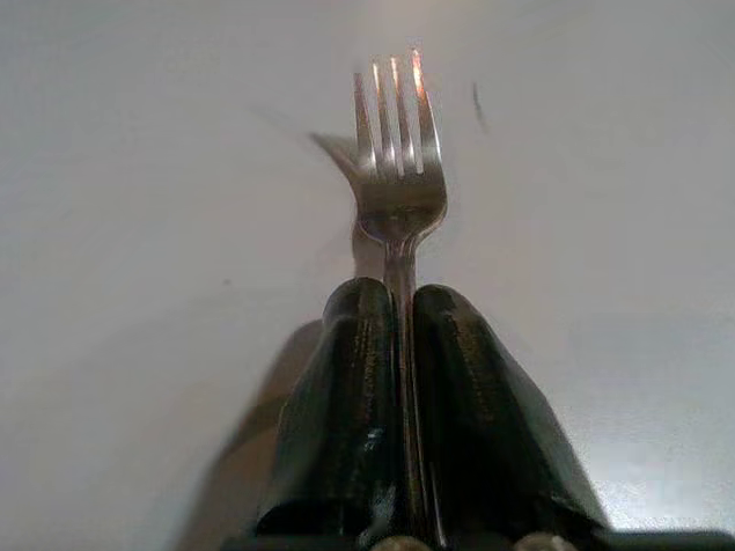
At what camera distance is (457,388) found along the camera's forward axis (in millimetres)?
68

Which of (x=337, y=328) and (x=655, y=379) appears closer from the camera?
(x=337, y=328)

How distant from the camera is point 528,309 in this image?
12.1 centimetres

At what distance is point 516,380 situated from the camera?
68 mm

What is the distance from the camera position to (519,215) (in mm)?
138

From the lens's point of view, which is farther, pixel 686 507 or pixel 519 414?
pixel 686 507

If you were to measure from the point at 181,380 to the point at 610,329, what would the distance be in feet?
0.341

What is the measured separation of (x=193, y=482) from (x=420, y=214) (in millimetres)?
80

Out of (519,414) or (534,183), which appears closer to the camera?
(519,414)

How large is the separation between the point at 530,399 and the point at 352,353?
0.087 feet

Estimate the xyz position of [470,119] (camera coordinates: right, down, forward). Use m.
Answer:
(0.035, -0.053, 0.160)

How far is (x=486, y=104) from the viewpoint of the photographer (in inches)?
6.49

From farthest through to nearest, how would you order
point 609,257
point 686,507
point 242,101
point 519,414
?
1. point 242,101
2. point 609,257
3. point 686,507
4. point 519,414

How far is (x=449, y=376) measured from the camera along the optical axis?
2.75 inches

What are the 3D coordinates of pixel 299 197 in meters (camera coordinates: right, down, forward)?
(-0.020, -0.023, 0.141)

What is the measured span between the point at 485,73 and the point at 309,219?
0.092 metres

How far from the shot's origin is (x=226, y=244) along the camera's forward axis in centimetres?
13.0

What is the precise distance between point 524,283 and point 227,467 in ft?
0.280

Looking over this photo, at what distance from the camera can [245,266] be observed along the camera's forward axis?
127 mm

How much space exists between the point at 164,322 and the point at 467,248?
83mm

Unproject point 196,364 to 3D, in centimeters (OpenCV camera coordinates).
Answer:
(-4.0, 2.1, 11.1)

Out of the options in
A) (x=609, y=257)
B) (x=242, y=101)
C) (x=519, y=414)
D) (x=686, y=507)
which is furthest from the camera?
(x=242, y=101)

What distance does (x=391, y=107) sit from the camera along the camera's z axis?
0.140 metres
